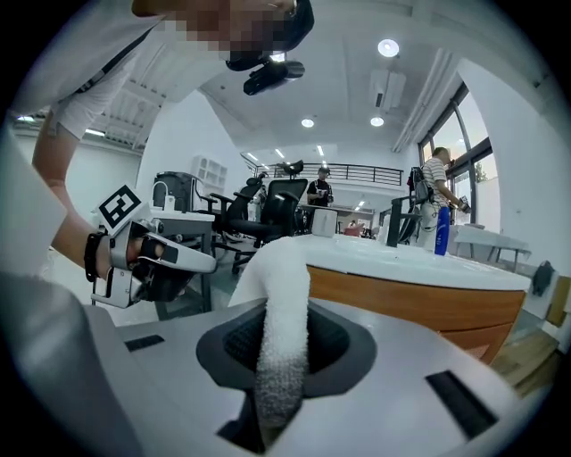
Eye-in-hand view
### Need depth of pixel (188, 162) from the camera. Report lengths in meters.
The distance from the camera to pixel (188, 162) is 2.79 metres.

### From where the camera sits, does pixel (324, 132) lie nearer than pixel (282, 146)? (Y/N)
Y.

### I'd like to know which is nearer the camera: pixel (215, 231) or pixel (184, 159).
Between pixel (184, 159) and pixel (215, 231), the nearer to the camera turns out to be pixel (215, 231).

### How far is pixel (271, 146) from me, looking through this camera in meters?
From where the picture was taken, pixel (271, 146) is about 7.98 metres away.

